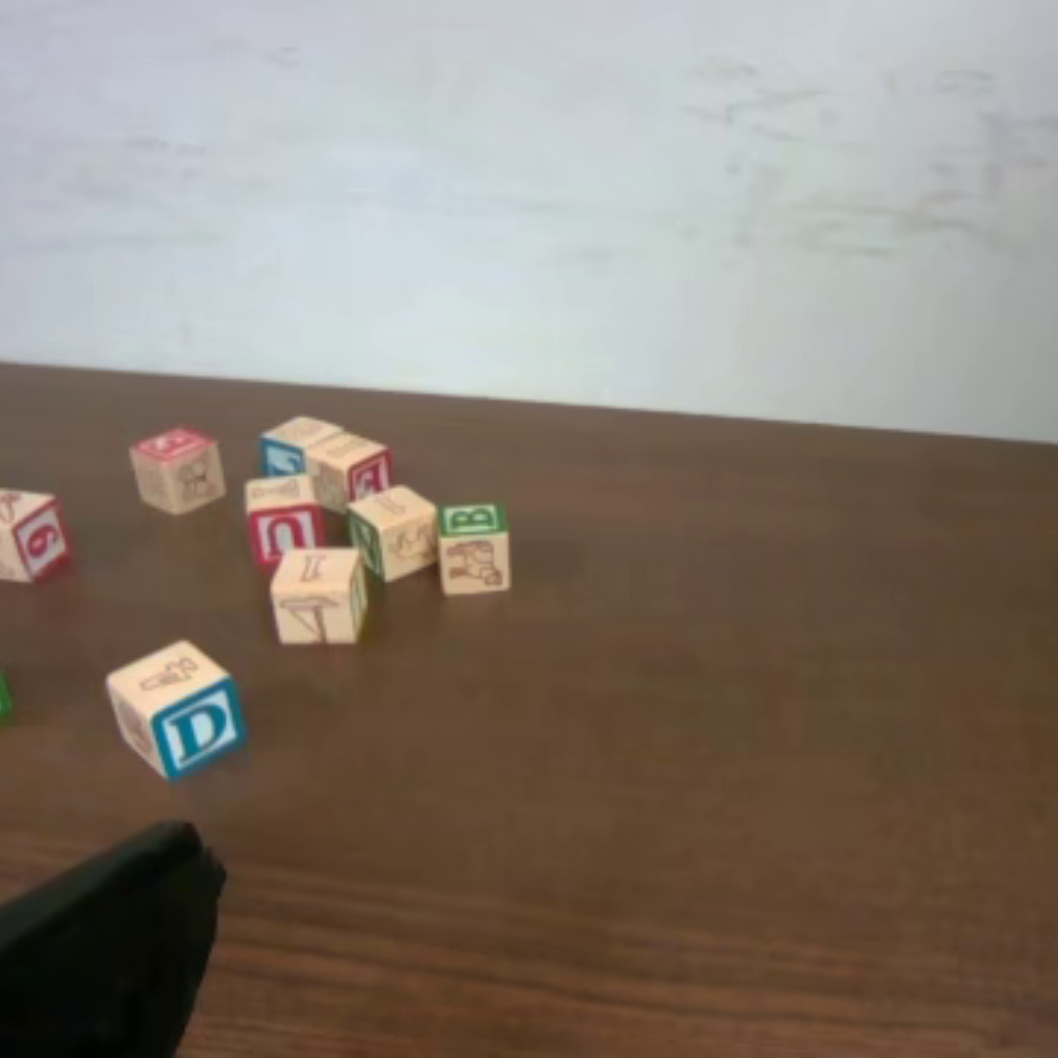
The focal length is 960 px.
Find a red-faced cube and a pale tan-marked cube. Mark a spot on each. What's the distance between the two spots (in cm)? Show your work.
Red-faced cube: at (280, 501), depth ≈ 43.6 cm
Pale tan-marked cube: at (177, 456), depth ≈ 47.1 cm
Gap across the image ≈ 7.0 cm
Depth gap = 47.1 - 43.6 = 3.5 cm
Straight-line distance = sqrt(gap across the image^2 + depth gap^2) = sqrt(7.0^2 + 3.5^2) = 7.8 cm
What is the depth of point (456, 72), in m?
0.536
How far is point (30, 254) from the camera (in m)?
0.603
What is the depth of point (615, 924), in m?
0.286
